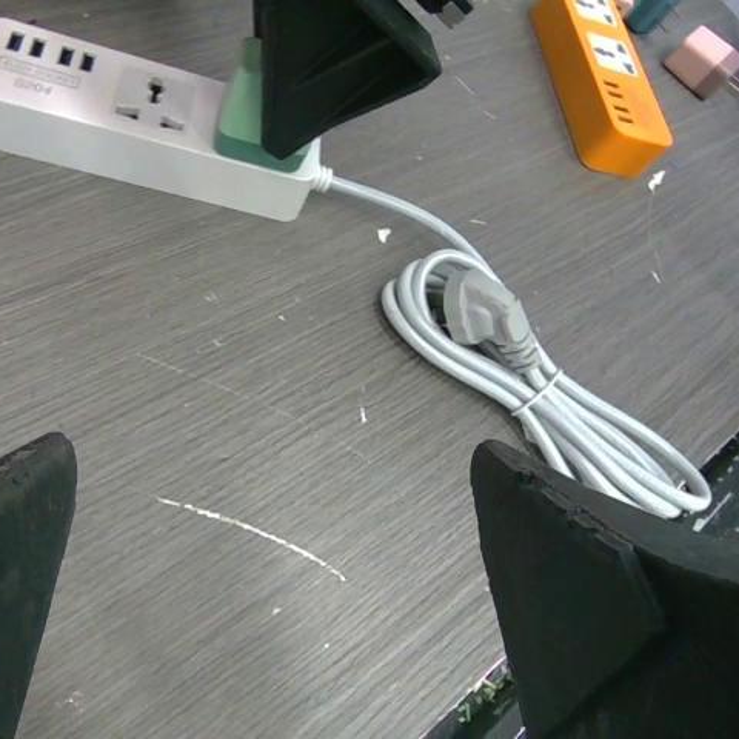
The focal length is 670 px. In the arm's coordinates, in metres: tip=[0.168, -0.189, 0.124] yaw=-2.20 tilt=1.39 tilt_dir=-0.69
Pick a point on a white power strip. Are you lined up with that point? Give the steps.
White power strip: at (77, 107)
Going straight down, the gripper lands at: (180, 566)
Gap right in the picture ≈ -0.065 m
Gap up in the picture ≈ 0.181 m
Picture right, in the arm's axes = (cos(yaw), sin(yaw)) = (cos(-2.20), sin(-2.20)) = (-0.589, -0.808)
Picture up, in the arm's axes = (-sin(yaw), cos(yaw)) = (0.808, -0.589)
Move = gap right × picture right + gap up × picture up = -0.065 × (-0.589, -0.808) + 0.181 × (0.808, -0.589) = (0.185, -0.054) m
Target = tip + move = (0.168, -0.189) + (0.185, -0.054) = (0.353, -0.243) m
Length of the move = √(0.185² + (-0.054)²) = 0.193 m
Lined up (within 0.02 m)? 0.193 ≥ 0.02, so no
